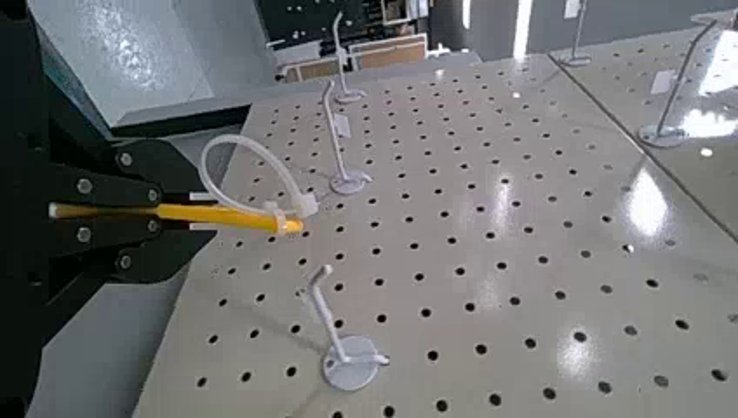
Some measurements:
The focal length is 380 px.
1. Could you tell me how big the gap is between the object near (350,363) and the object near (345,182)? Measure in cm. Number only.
14.4
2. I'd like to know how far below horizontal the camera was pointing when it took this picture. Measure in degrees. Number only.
43
